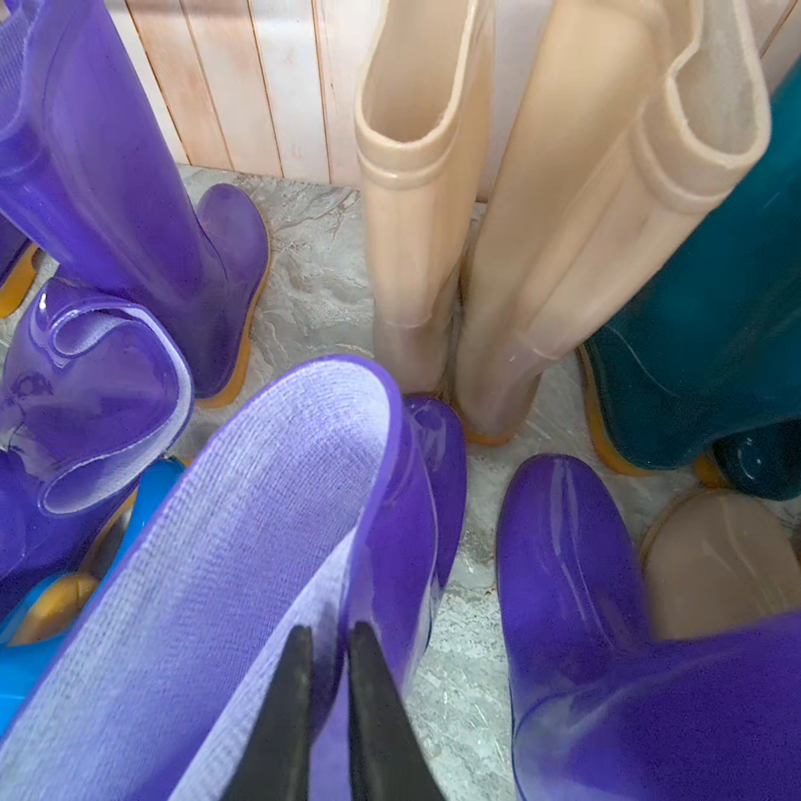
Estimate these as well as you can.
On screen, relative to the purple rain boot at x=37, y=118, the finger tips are lower.
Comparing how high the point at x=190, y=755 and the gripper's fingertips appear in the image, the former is lower.
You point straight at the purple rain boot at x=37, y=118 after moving 12.7 cm to the left and 10.1 cm up.
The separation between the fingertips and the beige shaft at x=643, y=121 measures 17.3 cm.
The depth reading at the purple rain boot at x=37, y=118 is 18.8 cm.
